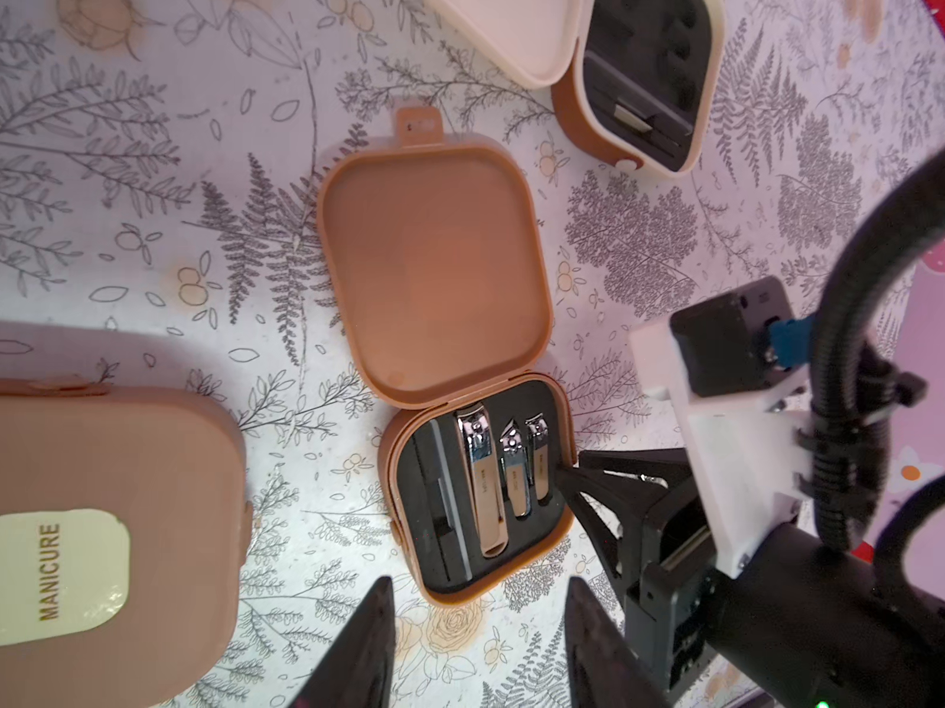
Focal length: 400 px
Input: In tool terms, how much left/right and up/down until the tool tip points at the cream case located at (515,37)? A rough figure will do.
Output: Right by 0.01 m and up by 0.13 m
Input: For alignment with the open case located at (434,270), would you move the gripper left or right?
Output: Left
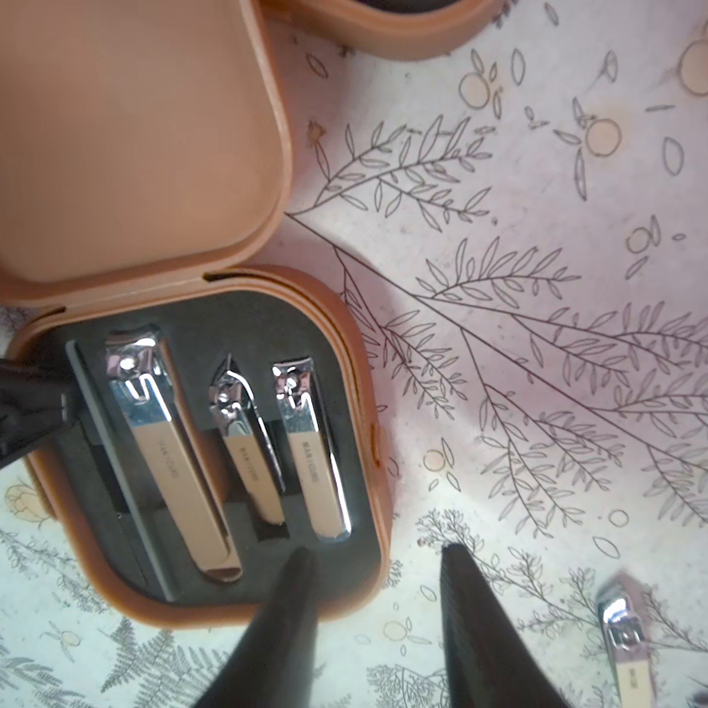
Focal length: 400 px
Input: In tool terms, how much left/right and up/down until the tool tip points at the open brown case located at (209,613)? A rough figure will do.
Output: Left by 0.06 m and down by 0.06 m
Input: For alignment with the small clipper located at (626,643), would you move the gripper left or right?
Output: Right
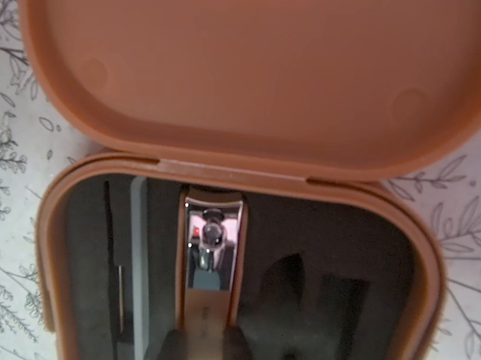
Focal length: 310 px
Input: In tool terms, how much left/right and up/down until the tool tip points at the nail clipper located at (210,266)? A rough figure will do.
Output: Right by 0.00 m and up by 0.03 m
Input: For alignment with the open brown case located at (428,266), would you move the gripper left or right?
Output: Right
